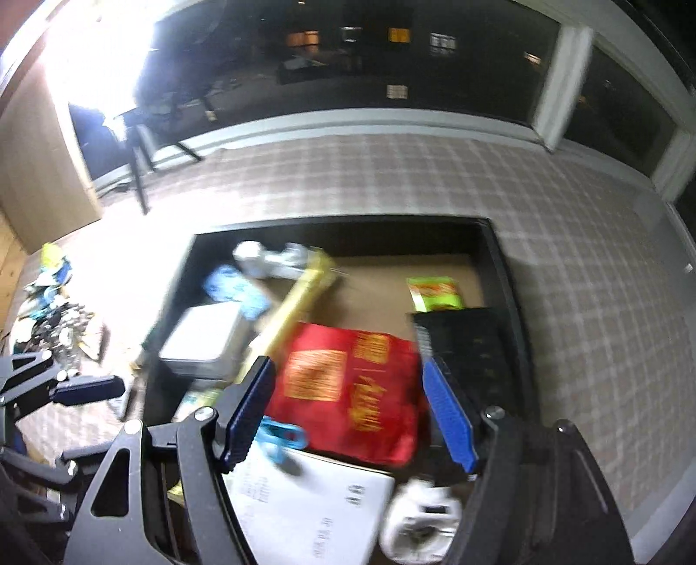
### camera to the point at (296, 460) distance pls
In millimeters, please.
154 mm.

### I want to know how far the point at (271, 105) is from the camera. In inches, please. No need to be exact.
16 in.

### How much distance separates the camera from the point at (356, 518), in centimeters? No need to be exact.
13 cm.

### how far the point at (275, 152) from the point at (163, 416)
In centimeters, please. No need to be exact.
41 cm.

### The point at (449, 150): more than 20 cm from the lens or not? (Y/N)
Y.

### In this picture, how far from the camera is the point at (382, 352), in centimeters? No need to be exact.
19 cm.

